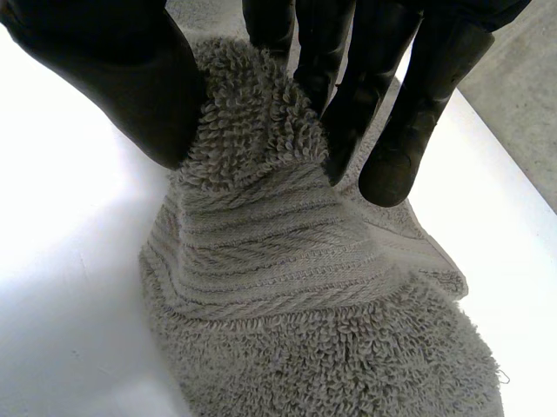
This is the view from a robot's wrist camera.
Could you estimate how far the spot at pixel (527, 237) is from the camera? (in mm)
501 mm

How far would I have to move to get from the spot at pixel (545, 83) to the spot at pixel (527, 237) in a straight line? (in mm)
272 mm

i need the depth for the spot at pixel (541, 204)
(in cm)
57.3 cm

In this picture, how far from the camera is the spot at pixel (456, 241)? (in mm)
429 mm

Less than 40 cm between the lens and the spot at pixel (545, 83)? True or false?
False

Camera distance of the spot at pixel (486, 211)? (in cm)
48.6 cm

